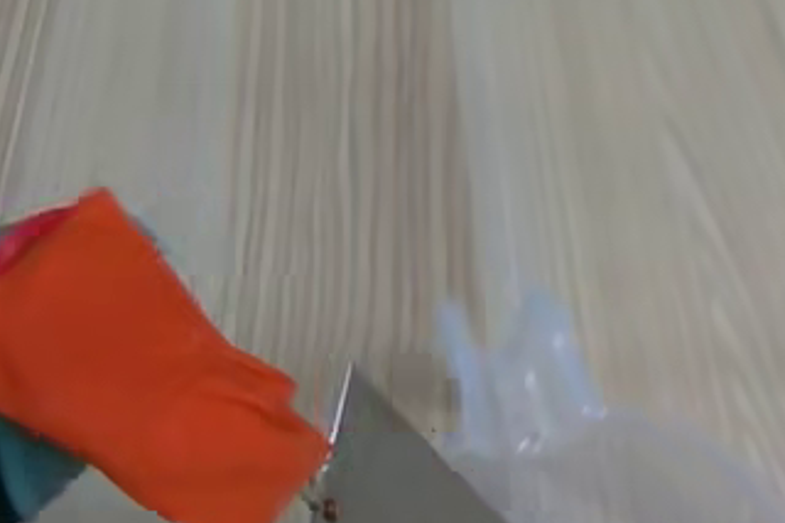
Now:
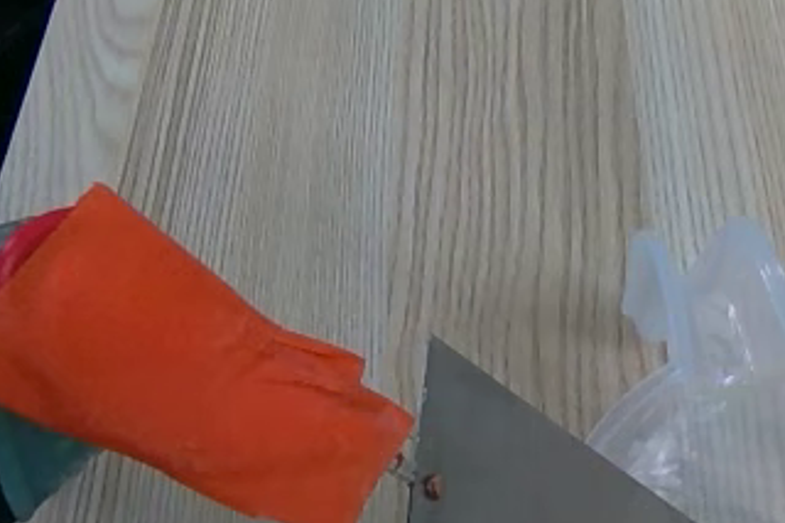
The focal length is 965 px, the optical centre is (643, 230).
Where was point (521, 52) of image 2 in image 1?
[353, 117]
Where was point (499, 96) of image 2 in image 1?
[330, 161]
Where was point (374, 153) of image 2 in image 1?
[201, 222]
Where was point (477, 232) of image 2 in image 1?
[306, 297]
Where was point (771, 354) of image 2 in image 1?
[565, 415]
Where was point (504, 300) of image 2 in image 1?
[333, 365]
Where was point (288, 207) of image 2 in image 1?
hidden
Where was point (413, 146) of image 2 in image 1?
[242, 213]
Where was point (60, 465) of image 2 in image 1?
on the gripper
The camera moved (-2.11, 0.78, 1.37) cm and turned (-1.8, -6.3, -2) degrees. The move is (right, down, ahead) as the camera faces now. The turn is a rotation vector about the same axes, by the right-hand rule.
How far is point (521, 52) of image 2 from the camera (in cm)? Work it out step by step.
In image 1: (353, 117)
Lens distortion: small
With the camera's turn undone = (353, 117) rotated by (1.8, 6.3, 2) degrees = (469, 81)
Disparity in x = 469 − 521 = -52 px
Pixels from centre = 469 − 643 = -174 px
Depth = (focal length × move right − pixels from centre × move ahead) ÷ disparity = (965 × (-2.11) − (-174) × 1.37) ÷ (-52) = (-2036.15 − (-238.38)) ÷ (-52) = -1797.77 ÷ (-52) = 34.6 cm
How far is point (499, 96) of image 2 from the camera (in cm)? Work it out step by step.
In image 1: (330, 161)
Lens distortion: small
With the camera's turn undone = (330, 161) rotated by (1.8, 6.3, 2) degrees = (446, 124)
Disparity in x = 446 − 499 = -53 px
Pixels from centre = 446 − 643 = -197 px
Depth = (focal length × move right − pixels from centre × move ahead) ÷ disparity = (965 × (-2.11) − (-197) × 1.37) ÷ (-53) = (-2036.15 − (-269.89)) ÷ (-53) = -1766.26 ÷ (-53) = 33.3 cm
